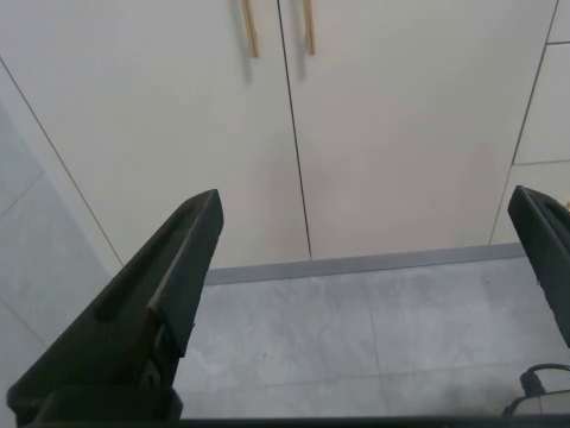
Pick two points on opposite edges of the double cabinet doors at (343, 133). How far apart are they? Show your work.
True size ≈ 81.1 cm
Opposite edges: (46, 133), (518, 133)
Apparent size = 518 - 46 = 472 px
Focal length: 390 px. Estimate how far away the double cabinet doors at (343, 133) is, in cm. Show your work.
Distance = focal length * true size / apparent size = 390 * 81.1 / 472 = 67.0 cm
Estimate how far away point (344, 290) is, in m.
0.947
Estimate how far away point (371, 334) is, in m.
0.846
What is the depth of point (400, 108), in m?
0.655
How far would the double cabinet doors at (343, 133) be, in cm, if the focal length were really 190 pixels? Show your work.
Distance = focal length * true size / apparent size = 190 * 81.1 / 472 = 32.6 cm
